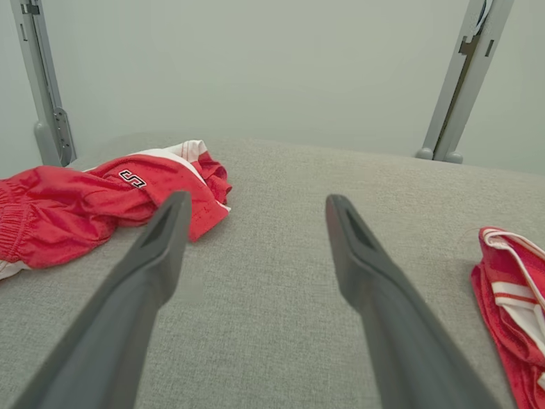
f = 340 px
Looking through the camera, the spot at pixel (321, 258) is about 11.5 inches away.
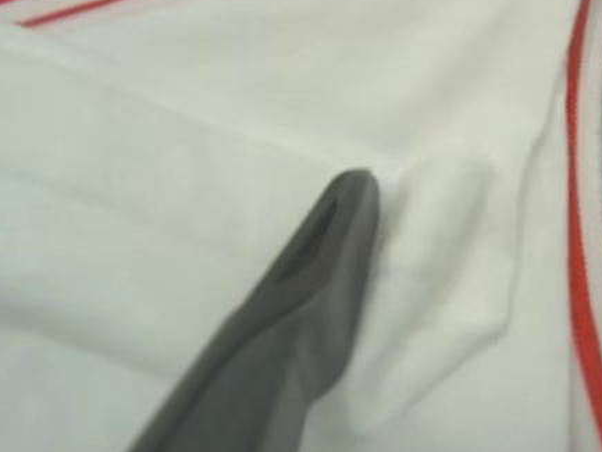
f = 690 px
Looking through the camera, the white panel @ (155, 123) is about 4.6 inches away.
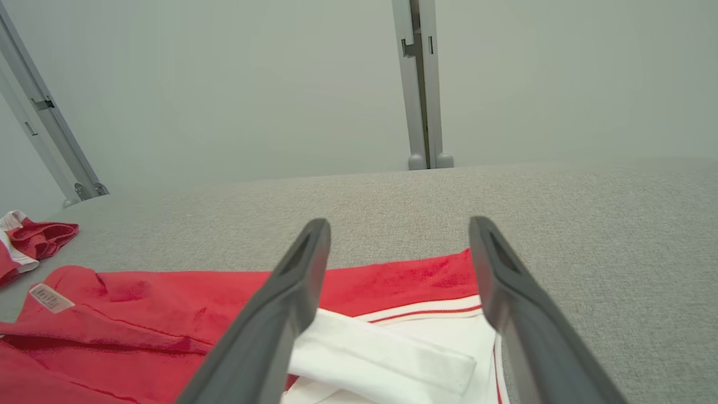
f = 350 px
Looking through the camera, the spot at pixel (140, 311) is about 11.3 inches away.
